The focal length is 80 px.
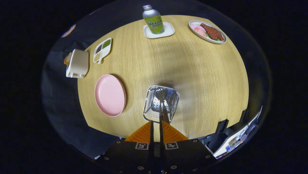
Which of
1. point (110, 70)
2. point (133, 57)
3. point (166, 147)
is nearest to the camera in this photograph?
point (166, 147)

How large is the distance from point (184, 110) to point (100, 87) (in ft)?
1.302

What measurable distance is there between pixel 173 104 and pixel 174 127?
0.383 ft

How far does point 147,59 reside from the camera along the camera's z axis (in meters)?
0.283

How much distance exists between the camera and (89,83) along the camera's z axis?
1.214 ft

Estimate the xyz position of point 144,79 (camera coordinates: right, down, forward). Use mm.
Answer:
(-45, -45, 290)

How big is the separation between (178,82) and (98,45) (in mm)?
588

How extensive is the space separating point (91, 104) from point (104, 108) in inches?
6.35

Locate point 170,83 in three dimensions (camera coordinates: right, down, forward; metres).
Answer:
(0.052, -0.025, 0.270)

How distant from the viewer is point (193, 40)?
232 mm

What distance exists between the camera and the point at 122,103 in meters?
0.305

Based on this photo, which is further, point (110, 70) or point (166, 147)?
point (110, 70)

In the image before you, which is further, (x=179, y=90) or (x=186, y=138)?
(x=179, y=90)

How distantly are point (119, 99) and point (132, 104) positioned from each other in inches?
2.51

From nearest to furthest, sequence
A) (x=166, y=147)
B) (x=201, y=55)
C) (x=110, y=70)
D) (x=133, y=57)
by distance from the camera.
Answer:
(x=166, y=147)
(x=201, y=55)
(x=133, y=57)
(x=110, y=70)

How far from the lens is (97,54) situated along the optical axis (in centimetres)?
33.5

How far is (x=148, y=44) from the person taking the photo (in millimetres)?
280

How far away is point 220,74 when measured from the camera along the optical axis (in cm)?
22.0

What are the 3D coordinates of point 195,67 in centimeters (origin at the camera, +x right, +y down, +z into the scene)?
(14.0, -9.0, 24.3)

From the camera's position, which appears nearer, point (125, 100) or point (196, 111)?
point (196, 111)

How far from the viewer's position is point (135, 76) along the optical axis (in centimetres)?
29.8

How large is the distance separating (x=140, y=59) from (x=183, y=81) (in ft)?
0.629

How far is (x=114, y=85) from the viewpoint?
31.2cm
